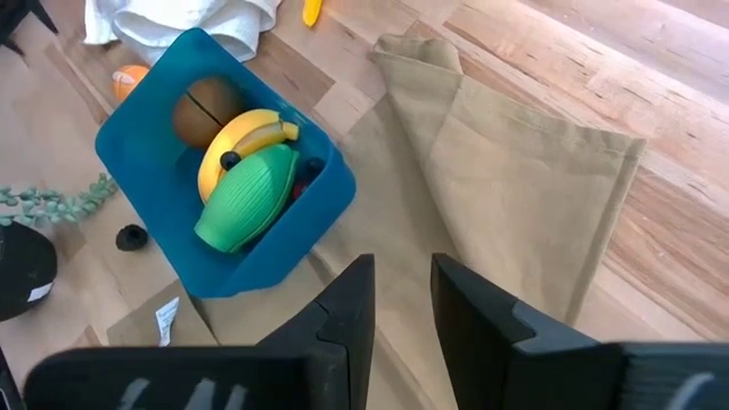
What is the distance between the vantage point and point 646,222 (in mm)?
222

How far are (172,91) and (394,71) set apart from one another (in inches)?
7.25

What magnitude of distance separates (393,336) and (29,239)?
0.34 metres

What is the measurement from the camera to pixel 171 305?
303 mm

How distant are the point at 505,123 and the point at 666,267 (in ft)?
0.42

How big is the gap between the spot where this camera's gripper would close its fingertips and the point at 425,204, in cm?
15.8

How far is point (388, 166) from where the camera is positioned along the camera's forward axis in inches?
10.96

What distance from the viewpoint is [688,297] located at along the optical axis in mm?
207

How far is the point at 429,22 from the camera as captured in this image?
30.0 centimetres

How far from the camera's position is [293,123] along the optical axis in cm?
29.6

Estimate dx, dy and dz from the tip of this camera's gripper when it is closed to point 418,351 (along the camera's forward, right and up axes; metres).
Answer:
(0.133, 0.020, -0.077)

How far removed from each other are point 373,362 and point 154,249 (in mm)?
218

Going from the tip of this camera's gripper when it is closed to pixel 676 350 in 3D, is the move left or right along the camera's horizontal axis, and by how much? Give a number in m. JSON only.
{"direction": "right", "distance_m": 0.019}

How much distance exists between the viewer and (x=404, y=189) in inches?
10.64

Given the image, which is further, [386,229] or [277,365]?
[386,229]

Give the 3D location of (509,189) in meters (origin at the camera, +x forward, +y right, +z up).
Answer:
(0.246, 0.092, 0.011)

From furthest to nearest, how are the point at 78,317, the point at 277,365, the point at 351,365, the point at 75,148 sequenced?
the point at 75,148
the point at 78,317
the point at 351,365
the point at 277,365

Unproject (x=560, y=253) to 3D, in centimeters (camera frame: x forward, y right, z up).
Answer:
(23.0, 11.8, -3.0)

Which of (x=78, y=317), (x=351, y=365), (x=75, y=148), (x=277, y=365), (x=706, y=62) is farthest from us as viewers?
(x=75, y=148)

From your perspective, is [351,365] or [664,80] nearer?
[351,365]

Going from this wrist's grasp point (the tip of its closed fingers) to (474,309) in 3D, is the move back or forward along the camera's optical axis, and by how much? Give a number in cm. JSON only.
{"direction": "back", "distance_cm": 3.8}

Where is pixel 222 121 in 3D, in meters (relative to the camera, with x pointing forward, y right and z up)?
(0.297, -0.120, 0.068)

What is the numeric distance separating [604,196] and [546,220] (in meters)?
0.04

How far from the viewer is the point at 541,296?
22.8 cm

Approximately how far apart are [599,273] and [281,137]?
0.795 feet

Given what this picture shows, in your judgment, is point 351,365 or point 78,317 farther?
point 78,317

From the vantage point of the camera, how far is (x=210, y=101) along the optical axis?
29.4 cm
